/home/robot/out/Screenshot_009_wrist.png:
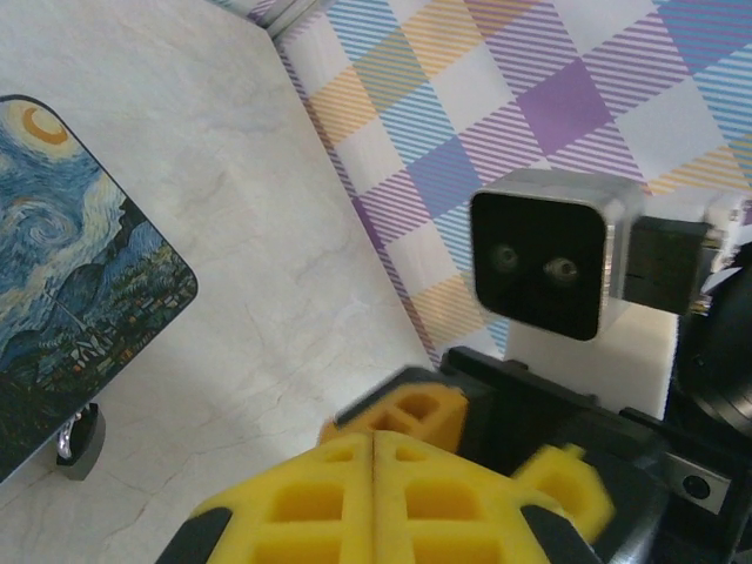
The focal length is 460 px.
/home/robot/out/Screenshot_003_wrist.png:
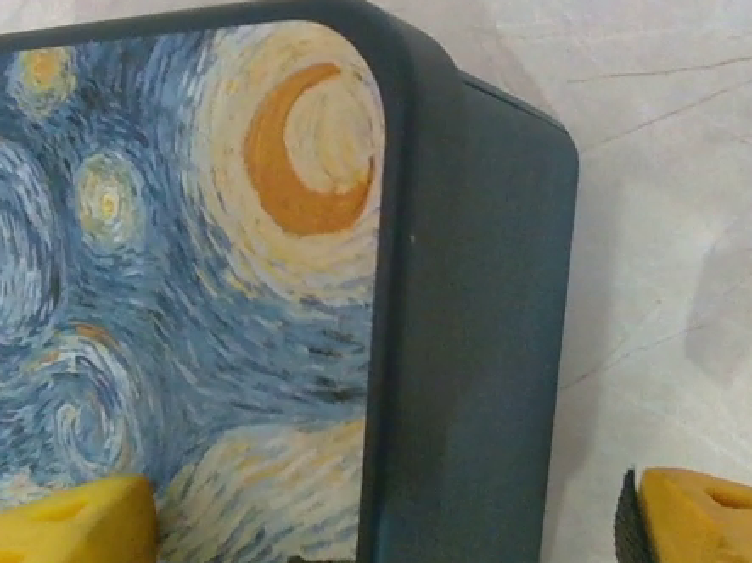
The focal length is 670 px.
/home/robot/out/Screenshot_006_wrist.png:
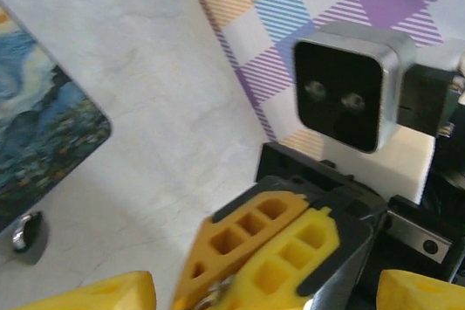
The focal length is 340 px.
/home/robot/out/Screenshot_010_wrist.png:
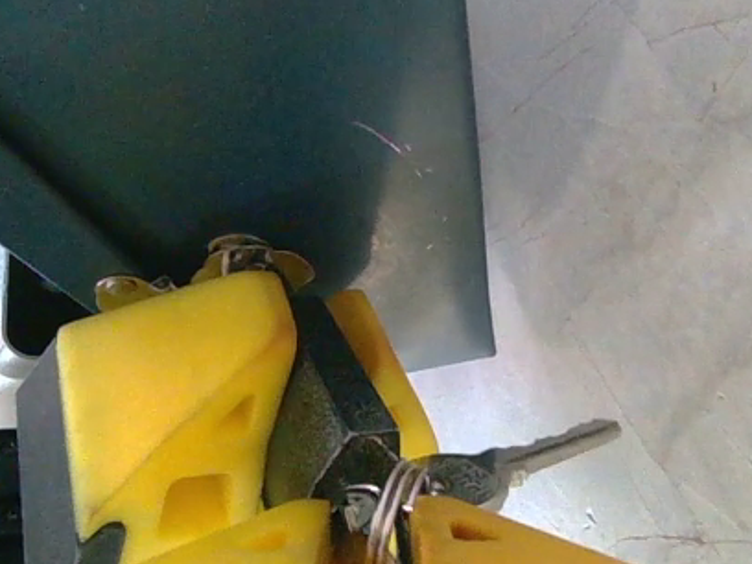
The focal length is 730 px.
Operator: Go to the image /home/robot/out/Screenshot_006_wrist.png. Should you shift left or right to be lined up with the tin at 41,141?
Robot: In the photo, the tin at 41,141 is found to the left of the gripper.
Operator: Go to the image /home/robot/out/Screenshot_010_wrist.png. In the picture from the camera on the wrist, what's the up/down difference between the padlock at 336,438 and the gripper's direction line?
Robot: The end-effector-frame vertical offset from the gripper line to the padlock at 336,438 comes out to 1.3 cm up.
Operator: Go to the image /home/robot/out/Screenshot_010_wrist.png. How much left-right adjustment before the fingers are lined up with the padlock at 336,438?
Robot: The side-to-side move that centers the gripper on the padlock at 336,438 is 0.4 cm to the left.
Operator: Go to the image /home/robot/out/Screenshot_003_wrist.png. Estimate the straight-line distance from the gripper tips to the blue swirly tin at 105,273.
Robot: From the end effector fingertips to the blue swirly tin at 105,273 it is 5.6 cm.
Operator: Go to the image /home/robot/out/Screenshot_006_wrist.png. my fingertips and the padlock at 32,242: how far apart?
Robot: The padlock at 32,242 sits 21.3 cm from the gripper's fingertips.
